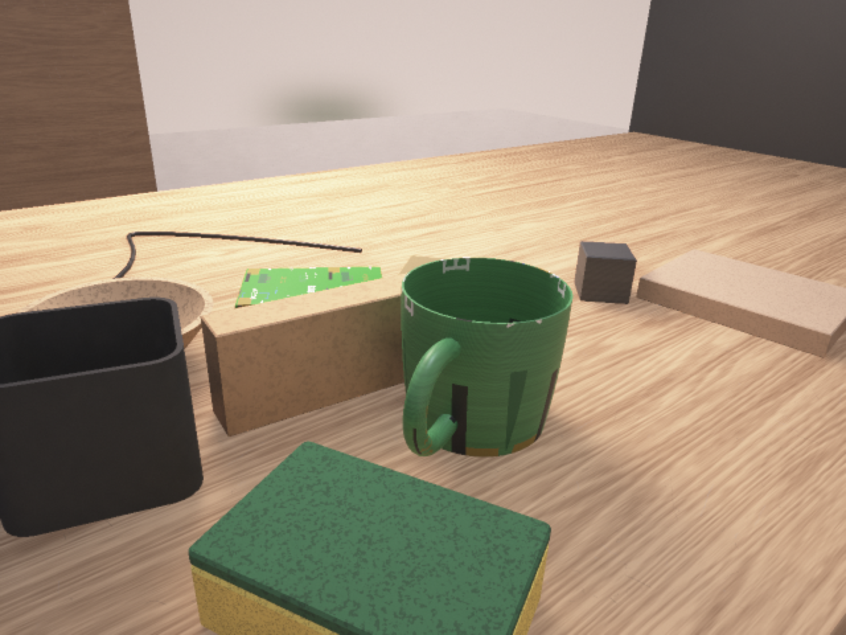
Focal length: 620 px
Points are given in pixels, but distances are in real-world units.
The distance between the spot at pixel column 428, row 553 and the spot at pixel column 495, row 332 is 10.0 centimetres.
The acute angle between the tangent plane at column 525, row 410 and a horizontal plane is 85°.
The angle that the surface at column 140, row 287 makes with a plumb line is 32°.
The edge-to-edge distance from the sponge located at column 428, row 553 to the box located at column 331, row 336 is 6.5 centimetres.
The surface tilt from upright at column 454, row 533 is 90°.
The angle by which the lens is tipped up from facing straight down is 65°.
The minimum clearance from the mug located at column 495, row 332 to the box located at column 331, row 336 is 0.5 centimetres.
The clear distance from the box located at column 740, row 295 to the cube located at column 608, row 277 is 0.8 centimetres.
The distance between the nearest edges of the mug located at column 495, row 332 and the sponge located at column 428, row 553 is 1.9 centimetres.
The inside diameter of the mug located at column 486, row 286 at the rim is 8.0 centimetres.
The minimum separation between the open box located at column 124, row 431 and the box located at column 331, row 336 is 1.1 centimetres.
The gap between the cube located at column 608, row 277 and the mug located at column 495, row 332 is 14.0 centimetres.
